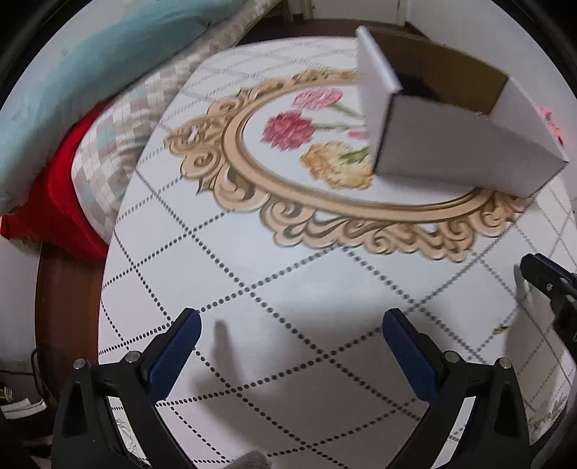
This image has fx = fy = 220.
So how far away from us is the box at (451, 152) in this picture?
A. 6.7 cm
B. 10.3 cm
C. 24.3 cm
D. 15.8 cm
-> B
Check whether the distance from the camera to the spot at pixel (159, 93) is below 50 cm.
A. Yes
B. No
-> A
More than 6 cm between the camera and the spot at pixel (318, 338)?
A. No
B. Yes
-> B
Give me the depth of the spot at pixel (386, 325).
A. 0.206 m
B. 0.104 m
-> B
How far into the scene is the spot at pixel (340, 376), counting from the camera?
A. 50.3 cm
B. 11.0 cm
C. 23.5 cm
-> B
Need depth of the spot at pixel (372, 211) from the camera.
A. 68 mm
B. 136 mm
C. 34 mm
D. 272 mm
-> B
